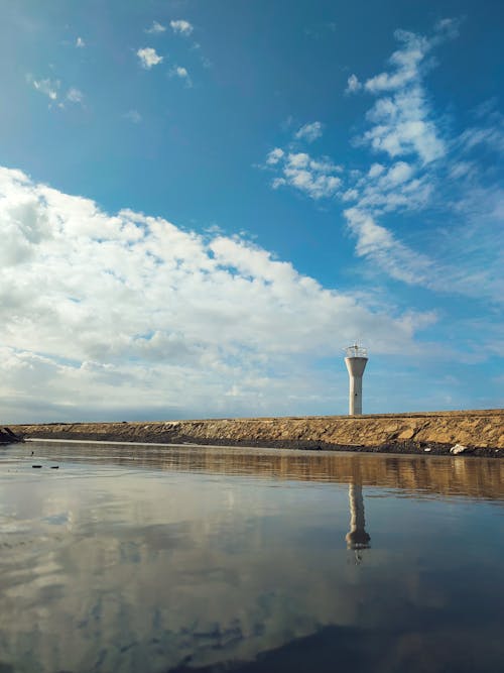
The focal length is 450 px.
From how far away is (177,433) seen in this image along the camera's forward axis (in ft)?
211

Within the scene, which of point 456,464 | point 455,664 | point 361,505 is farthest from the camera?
point 456,464

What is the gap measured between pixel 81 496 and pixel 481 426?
3523 centimetres

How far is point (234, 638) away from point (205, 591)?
0.92m

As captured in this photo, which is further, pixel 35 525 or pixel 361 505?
pixel 361 505

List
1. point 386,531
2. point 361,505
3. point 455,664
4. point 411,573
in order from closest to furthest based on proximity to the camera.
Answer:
point 455,664 < point 411,573 < point 386,531 < point 361,505

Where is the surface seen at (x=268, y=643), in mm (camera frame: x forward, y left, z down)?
(3084, -114, 2105)

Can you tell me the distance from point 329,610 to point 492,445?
34904 millimetres

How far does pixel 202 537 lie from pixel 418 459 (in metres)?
25.4

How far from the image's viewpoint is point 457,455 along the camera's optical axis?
33094 millimetres

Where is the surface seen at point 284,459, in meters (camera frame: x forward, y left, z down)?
(26.48, -1.93, 7.25)

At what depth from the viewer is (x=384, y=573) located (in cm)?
461

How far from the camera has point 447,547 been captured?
5793mm

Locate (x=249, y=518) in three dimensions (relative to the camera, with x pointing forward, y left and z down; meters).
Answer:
(7.50, 0.04, 3.03)

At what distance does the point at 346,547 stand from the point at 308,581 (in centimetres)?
157

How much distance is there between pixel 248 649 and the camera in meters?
2.98

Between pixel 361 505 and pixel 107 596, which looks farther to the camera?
pixel 361 505

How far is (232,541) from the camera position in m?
5.94

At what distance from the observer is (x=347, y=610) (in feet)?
11.9

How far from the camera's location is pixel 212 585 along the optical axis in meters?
4.16

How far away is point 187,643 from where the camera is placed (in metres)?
3.03

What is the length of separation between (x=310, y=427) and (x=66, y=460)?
33620 mm

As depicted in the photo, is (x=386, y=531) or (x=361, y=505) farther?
(x=361, y=505)
